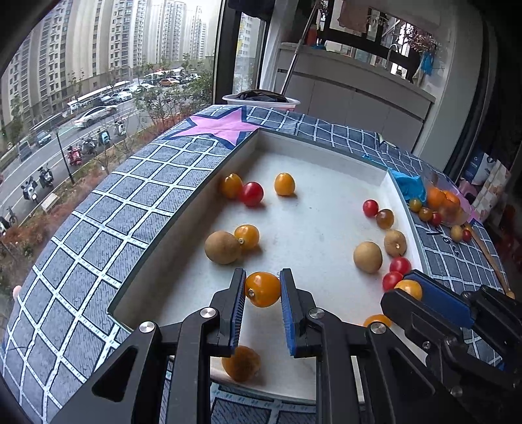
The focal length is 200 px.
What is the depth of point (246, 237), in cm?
14.9
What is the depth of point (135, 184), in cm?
20.1
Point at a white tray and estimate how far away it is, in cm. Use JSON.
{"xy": [313, 146], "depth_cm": 26.8}
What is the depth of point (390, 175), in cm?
24.1
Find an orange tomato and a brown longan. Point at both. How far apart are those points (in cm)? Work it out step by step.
Orange tomato: pixel (263, 289), depth ≈ 10.5 cm
Brown longan: pixel (222, 246), depth ≈ 13.4 cm
Gap across the image ≈ 3.4 cm
Depth gap = 13.4 - 10.5 = 2.9 cm
Straight-line distance = sqrt(gap across the image^2 + depth gap^2) = sqrt(3.4^2 + 2.9^2) = 4.5 cm
